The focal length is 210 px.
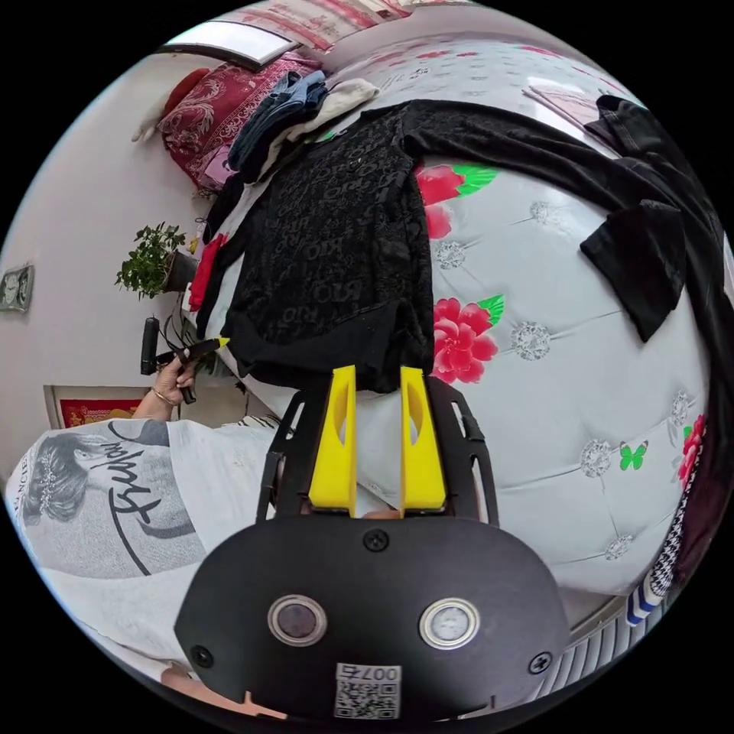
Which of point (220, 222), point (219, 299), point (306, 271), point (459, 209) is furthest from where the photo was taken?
point (220, 222)

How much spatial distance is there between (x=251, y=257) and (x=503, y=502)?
0.638 meters

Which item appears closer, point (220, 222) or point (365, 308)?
point (365, 308)

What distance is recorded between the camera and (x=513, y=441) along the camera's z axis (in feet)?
0.509

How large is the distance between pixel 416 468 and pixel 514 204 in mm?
266

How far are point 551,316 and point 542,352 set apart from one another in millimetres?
34

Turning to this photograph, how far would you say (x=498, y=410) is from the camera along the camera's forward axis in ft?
0.542

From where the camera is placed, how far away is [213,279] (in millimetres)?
578

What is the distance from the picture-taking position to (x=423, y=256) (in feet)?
0.656

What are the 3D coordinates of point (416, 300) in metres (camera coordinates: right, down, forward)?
(0.049, -0.074, 0.207)

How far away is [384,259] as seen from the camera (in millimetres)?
231

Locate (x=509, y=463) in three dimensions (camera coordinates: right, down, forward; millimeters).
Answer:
(124, 78, 155)

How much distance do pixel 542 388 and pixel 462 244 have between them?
0.160m

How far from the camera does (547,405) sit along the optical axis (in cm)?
14.2

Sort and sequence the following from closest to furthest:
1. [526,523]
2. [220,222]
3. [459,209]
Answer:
[526,523]
[459,209]
[220,222]

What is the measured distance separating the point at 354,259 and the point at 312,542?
0.947 ft

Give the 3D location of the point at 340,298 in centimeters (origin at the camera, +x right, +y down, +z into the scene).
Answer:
(-3.5, -9.9, 26.9)

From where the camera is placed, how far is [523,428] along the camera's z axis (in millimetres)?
152

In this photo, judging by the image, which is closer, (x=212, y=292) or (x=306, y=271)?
(x=306, y=271)

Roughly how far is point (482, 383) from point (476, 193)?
0.214m

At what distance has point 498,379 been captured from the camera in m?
0.168

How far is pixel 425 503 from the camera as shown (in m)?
0.058

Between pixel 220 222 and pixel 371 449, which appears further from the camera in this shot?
pixel 220 222
